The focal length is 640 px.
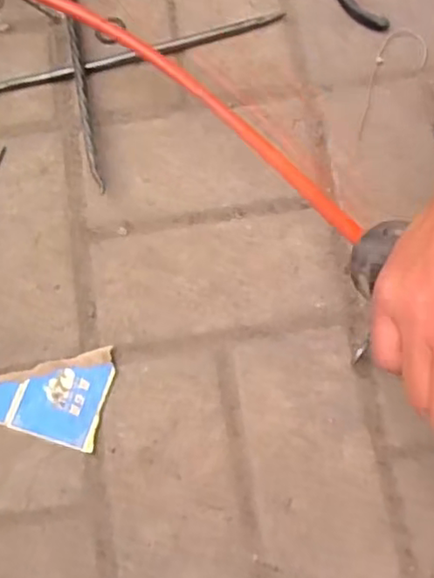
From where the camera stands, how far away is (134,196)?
1.675ft

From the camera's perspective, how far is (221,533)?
17.20 inches

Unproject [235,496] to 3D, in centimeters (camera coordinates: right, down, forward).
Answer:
(1.3, 14.3, 44.3)

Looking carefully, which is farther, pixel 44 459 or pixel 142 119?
pixel 142 119

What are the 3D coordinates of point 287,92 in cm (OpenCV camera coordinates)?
(5.9, -16.4, 53.3)

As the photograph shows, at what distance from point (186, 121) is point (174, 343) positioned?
187 millimetres

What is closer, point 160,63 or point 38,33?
point 160,63

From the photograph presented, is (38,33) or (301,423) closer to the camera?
(301,423)

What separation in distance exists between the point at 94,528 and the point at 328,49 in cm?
42.2

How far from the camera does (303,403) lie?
1.510 feet

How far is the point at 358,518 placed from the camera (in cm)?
43.6

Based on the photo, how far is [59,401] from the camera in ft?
1.52

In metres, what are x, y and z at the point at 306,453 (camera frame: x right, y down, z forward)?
(0.063, 0.116, 0.449)

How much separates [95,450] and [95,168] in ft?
0.70

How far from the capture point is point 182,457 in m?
0.45

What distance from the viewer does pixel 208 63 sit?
542 millimetres

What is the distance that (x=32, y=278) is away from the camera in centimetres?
49.3

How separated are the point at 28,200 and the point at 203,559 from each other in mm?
299

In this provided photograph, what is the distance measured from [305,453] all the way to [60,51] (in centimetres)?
39.1

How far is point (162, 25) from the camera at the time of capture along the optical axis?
0.56m

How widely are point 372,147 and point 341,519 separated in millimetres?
286
